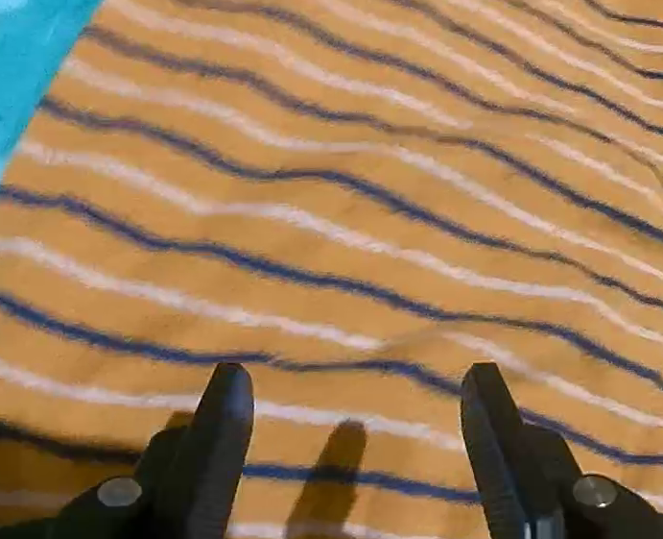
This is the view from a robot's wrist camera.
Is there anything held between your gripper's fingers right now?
No, nothing is held

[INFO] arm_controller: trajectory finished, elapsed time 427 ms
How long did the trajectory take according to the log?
The log says the trajectory took 427 ms.

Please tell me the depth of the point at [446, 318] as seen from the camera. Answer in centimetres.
22.8

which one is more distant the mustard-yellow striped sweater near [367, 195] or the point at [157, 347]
mustard-yellow striped sweater near [367, 195]

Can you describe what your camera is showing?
My two dark gripper fingers are open over a mustard-yellow fabric with wavy navy and white stripes, with a bright turquoise surface showing in the upper left corner.

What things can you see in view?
I can see a striped fabric, a turquoise surface in the corner and my two dark gripper fingers.

